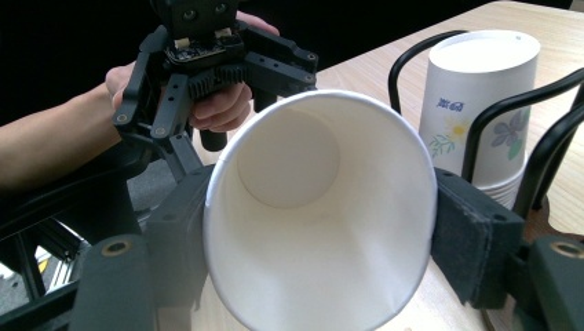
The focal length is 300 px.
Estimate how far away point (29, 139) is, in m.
0.312
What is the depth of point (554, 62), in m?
0.358
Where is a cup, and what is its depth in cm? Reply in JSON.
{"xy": [317, 221], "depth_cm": 13.6}
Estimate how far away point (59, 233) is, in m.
1.346
